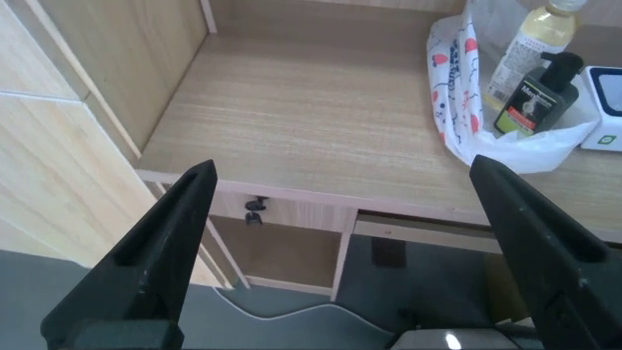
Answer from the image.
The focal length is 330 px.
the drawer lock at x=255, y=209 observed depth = 49.3 centimetres
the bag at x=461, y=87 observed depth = 47.1 centimetres
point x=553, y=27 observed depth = 42.2 centimetres
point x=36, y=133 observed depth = 44.1 centimetres
